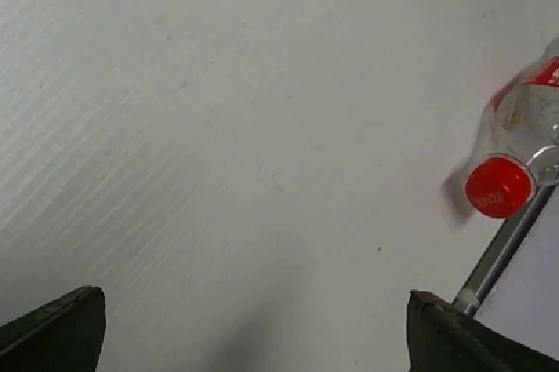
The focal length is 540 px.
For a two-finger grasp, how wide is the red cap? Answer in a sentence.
The width across the red cap works out to 31 mm.
